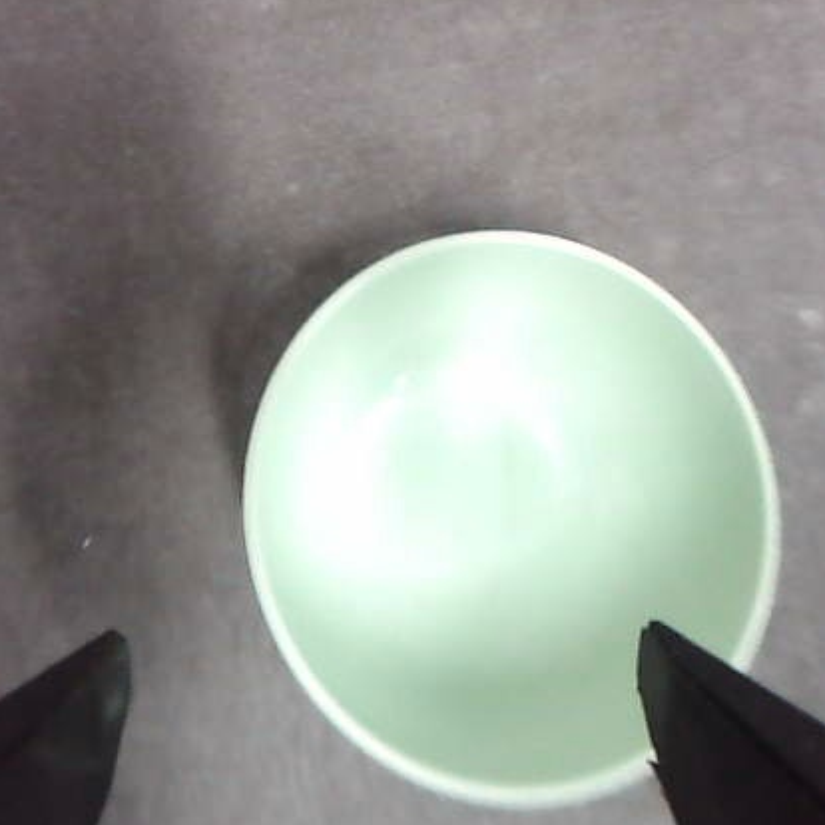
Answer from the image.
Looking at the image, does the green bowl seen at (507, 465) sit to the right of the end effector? Yep
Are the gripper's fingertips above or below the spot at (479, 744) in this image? Above
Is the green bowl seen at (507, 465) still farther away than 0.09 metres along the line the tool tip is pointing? Yep
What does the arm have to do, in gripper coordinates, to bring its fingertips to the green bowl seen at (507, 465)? Right by 0.035 metres, down by 0.033 metres, forward by 0.147 metres
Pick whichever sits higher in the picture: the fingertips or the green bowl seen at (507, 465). The green bowl seen at (507, 465)
